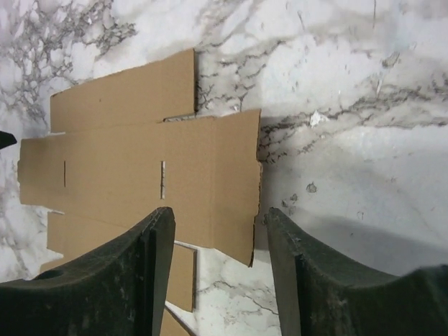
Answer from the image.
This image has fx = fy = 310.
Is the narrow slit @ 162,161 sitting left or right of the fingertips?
left
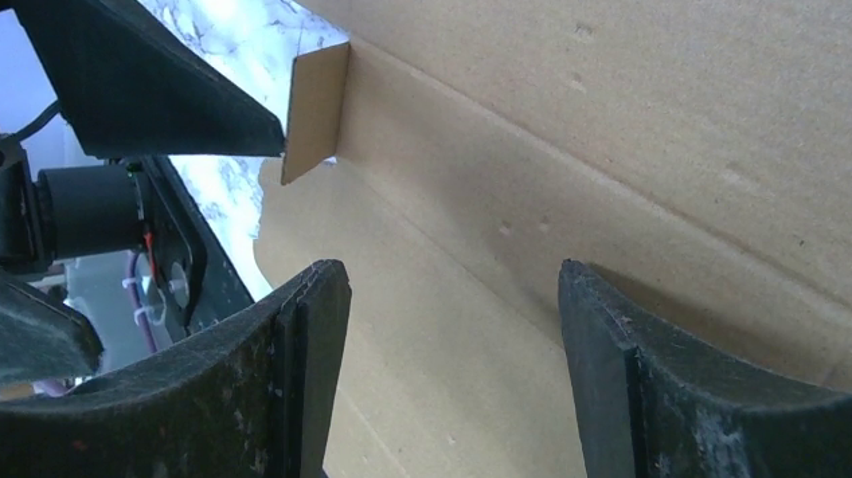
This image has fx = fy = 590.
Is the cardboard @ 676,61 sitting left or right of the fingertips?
right
